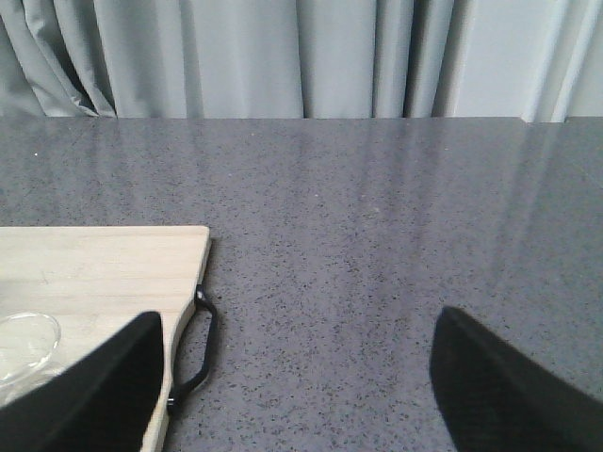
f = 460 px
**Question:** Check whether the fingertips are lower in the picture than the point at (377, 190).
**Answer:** yes

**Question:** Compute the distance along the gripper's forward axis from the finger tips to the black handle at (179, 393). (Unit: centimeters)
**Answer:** 14.3 centimeters

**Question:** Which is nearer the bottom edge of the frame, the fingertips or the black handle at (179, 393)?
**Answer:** the black handle at (179, 393)

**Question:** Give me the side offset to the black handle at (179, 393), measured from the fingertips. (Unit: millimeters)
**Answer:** 79 millimeters to the left

